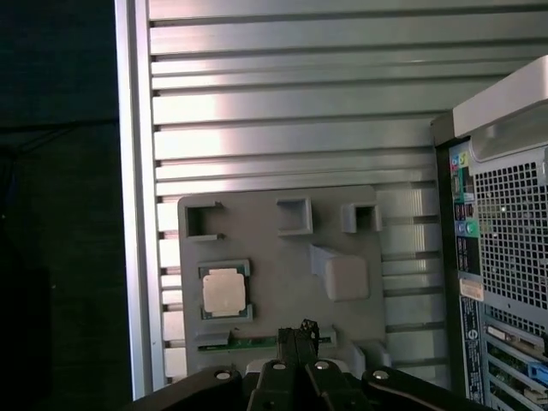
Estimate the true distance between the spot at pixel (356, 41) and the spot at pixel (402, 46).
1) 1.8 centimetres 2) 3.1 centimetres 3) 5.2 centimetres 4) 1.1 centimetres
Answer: 3
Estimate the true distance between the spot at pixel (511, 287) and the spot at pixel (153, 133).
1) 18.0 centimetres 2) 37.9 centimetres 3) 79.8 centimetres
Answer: 2
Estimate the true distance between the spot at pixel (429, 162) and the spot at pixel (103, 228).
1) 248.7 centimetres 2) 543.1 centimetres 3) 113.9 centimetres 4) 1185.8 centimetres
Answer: 3
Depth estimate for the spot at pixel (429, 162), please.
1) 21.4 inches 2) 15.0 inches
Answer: 2
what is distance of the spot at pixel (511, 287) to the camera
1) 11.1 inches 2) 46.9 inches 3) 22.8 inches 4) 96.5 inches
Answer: 1
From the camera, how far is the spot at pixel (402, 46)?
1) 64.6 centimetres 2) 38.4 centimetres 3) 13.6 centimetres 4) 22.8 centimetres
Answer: 2
